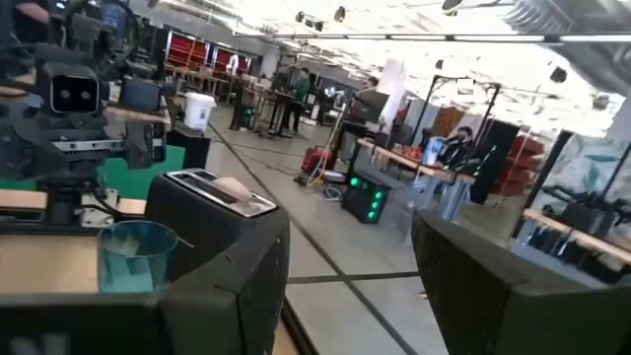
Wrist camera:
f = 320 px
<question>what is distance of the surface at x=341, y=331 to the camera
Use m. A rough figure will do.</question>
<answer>1.8 m</answer>
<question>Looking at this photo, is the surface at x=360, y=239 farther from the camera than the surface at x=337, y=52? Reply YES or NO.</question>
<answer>NO</answer>
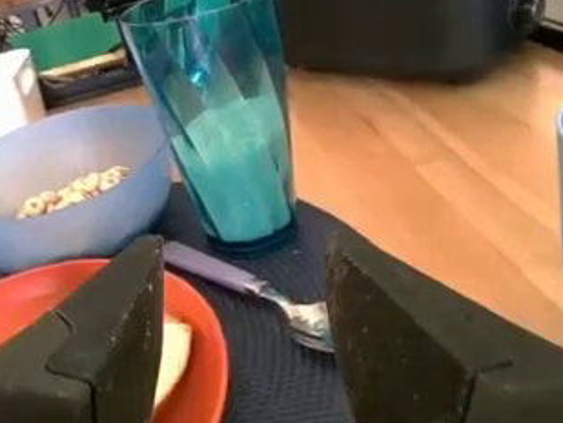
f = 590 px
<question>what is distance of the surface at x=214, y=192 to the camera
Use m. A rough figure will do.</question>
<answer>0.4 m</answer>
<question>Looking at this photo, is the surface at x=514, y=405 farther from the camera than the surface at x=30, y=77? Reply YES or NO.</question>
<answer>NO</answer>
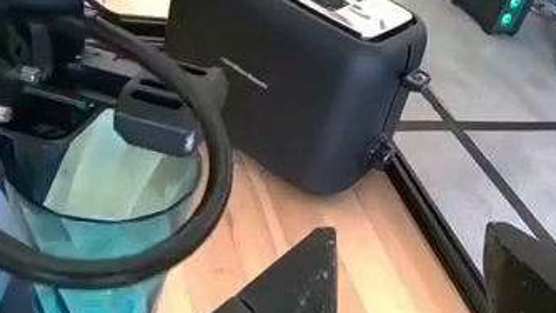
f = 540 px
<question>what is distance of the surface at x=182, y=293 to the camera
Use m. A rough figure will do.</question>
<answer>0.4 m</answer>
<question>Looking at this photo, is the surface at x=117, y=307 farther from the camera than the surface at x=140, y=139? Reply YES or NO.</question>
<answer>YES</answer>
